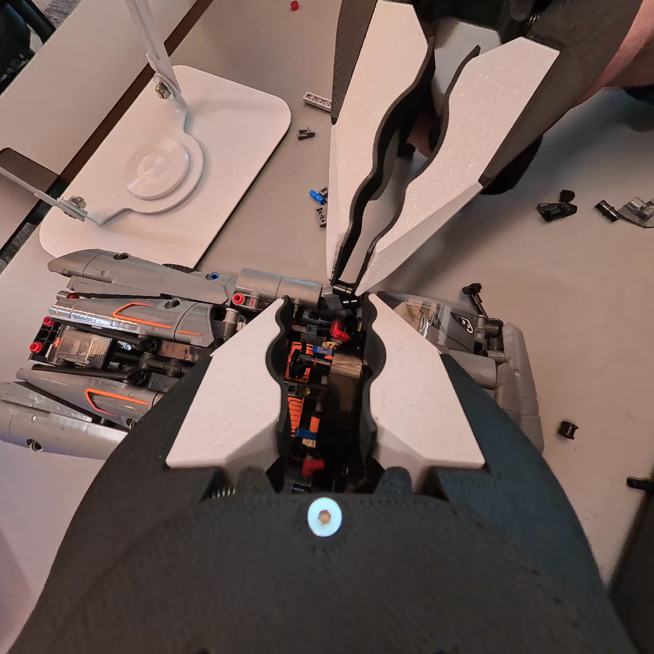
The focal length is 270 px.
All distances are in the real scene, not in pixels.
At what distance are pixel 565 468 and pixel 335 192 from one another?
0.654 feet

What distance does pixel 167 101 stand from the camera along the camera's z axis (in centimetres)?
26.6

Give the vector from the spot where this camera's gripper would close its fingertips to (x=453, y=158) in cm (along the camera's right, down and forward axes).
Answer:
(4.7, -4.6, -5.1)

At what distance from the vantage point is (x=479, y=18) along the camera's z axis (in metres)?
0.100

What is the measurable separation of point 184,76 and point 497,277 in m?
0.348

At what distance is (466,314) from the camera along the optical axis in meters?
0.145

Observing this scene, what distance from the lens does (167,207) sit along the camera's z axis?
23.5 centimetres

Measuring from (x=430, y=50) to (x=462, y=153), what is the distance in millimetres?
36

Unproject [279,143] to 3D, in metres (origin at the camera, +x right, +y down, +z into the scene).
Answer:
(-0.042, -0.163, 0.243)

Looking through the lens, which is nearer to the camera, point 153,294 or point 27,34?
point 153,294

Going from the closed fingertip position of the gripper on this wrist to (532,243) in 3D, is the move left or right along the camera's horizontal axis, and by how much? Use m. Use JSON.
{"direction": "right", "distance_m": 0.143}

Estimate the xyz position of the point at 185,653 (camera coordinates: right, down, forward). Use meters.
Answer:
(-0.019, 0.043, 0.036)

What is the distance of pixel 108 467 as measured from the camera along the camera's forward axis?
0.061 metres

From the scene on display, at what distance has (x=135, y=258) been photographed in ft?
0.556

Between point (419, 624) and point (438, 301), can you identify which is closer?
point (419, 624)

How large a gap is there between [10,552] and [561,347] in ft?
1.329

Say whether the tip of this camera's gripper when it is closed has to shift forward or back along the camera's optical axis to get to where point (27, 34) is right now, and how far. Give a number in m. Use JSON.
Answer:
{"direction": "forward", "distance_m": 0.612}

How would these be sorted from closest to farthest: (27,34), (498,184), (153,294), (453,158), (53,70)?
1. (453,158)
2. (498,184)
3. (153,294)
4. (53,70)
5. (27,34)

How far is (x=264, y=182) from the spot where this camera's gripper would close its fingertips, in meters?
0.149

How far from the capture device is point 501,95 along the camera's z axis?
0.093 metres

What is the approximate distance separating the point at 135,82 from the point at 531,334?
1.443ft

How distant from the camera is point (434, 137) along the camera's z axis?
0.469ft

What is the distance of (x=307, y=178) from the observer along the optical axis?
23.1 centimetres

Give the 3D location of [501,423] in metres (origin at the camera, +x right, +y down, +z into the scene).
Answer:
(0.045, 0.025, 0.070)

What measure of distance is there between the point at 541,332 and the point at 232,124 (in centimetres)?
30.3

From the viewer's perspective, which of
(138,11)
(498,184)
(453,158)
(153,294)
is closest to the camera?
(453,158)

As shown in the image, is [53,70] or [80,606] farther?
[53,70]
